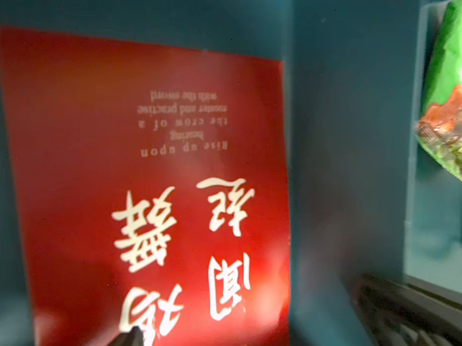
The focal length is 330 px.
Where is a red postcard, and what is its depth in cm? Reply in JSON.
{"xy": [145, 130], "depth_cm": 9.8}
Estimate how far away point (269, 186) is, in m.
0.136
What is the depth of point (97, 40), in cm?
8.9
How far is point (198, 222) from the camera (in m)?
0.113
